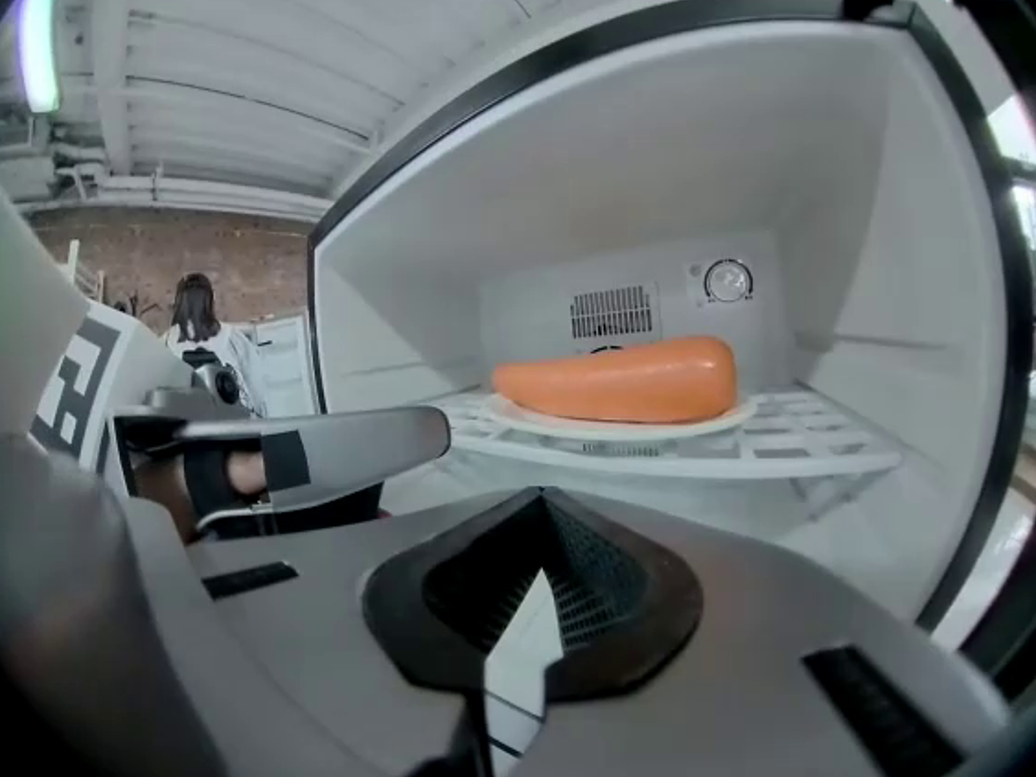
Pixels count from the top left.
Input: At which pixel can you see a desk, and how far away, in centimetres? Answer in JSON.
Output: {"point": null, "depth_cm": null}
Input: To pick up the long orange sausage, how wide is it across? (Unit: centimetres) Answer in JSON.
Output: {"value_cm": 4.1}
